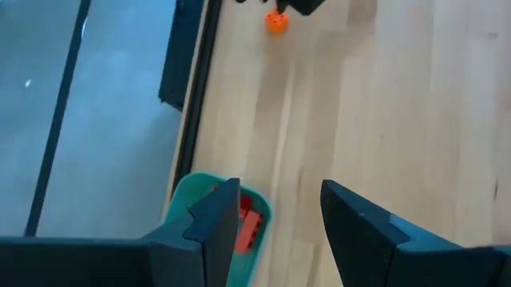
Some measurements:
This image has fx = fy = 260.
How far should I advance the hand so its fingertips are level with the teal bin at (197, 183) in centimeters?
Answer:
about 26.0 cm
How far do I shift left or right to line up with the teal bin in centimeters?
Answer:
left: 10.4 cm
